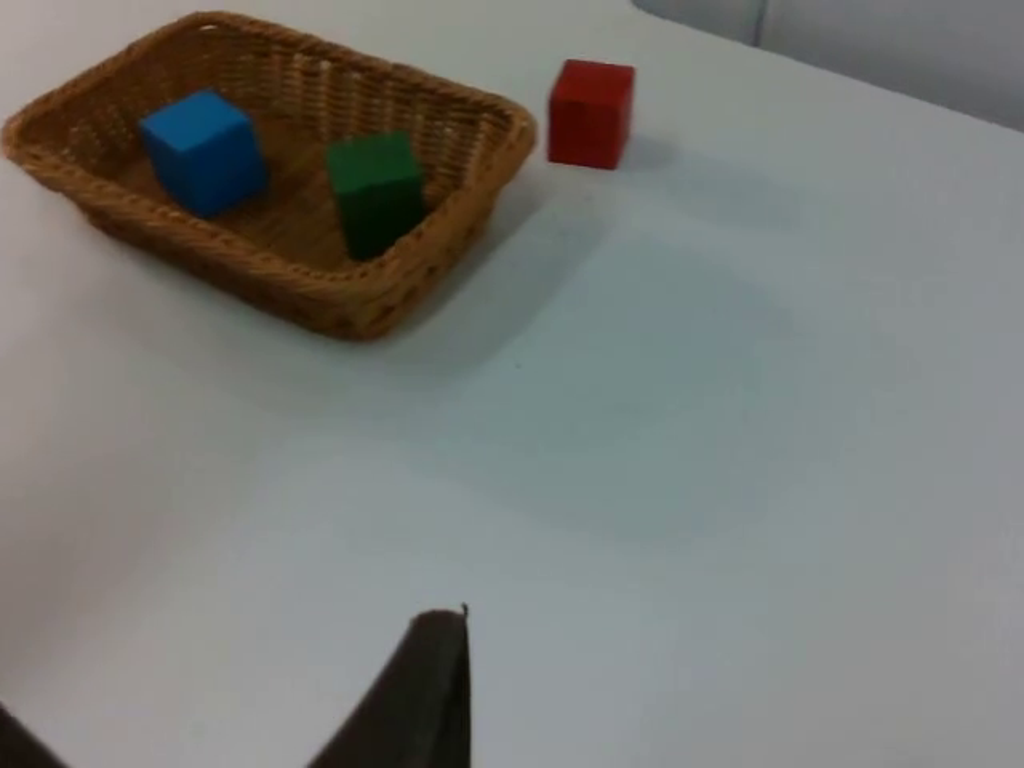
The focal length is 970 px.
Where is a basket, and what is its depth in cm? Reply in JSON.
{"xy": [372, 314], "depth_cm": 53.2}
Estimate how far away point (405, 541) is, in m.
0.47
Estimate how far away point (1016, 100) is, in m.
0.70
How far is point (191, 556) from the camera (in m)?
0.46
